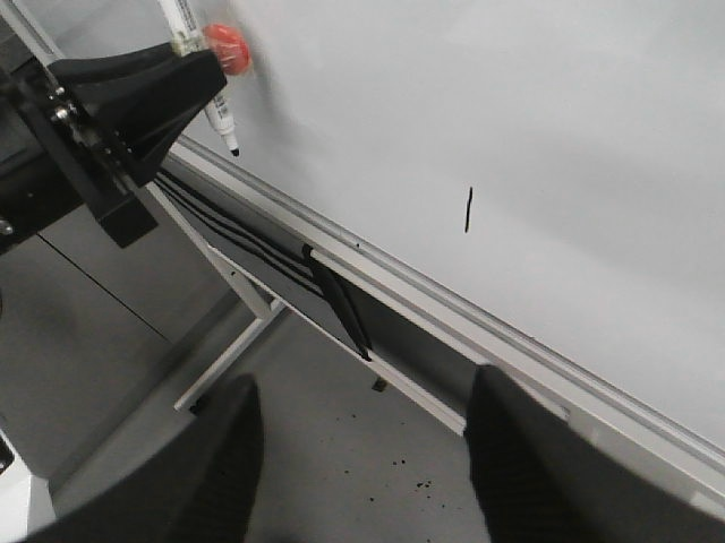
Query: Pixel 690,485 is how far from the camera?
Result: 34.6 cm
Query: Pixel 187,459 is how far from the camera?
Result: 7.9 cm
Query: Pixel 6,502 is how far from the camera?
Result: 52.2 cm
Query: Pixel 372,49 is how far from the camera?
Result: 24.4 cm
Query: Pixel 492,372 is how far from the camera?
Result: 10.7 cm
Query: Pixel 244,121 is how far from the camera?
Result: 41.3 cm
